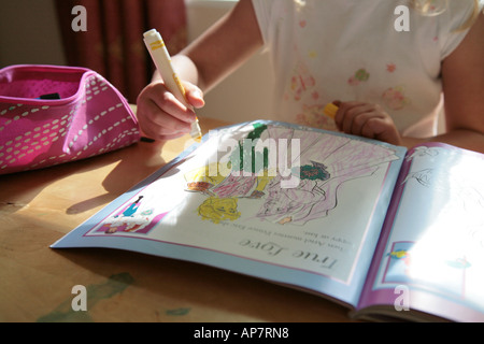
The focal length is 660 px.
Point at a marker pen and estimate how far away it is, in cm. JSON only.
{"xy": [169, 73], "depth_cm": 64.4}
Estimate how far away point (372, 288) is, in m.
0.48
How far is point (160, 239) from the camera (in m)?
0.52
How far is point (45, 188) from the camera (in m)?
0.62
